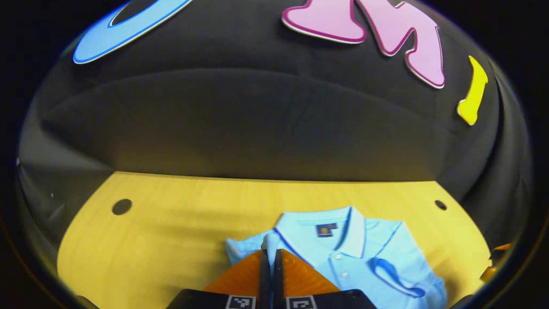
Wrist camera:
From the camera, how far is the surface at (152, 93)?
[A] 35.6 cm
[B] 19.6 cm
[B]
distance from camera to the surface at (373, 121)?
[A] 25.5 cm
[B] 54.2 cm
[A]
Which one's further back, the surface at (367, 233) or the surface at (221, 86)?
[A] the surface at (221, 86)
[B] the surface at (367, 233)
[B]
Which object has the greater depth, the surface at (259, 225) or the surface at (238, 182)?
[A] the surface at (238, 182)
[B] the surface at (259, 225)
[A]
How far away from the viewer does the surface at (317, 90) sit?
[A] 13.0 cm
[B] 22.0 cm
[C] 37.3 cm
[D] 63.1 cm
[B]
how far away is the surface at (259, 225) from the surface at (221, 86)
[A] 94.5 cm
[B] 48.4 cm
[C] 24.7 cm
[D] 184.8 cm
[C]
